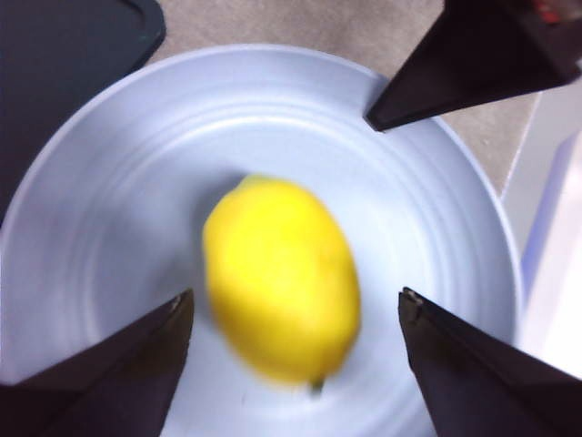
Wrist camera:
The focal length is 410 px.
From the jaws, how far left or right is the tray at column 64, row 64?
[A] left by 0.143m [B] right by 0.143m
[A]
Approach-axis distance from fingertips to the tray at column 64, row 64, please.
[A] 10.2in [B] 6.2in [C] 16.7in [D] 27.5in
[B]
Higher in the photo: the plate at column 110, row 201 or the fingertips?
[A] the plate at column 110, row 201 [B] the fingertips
[A]
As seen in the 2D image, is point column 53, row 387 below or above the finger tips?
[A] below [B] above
[A]
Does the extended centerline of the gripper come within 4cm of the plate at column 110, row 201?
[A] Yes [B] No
[B]
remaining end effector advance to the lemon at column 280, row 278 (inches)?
1.0in.
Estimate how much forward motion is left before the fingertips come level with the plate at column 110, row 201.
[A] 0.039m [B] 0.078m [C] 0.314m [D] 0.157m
[B]
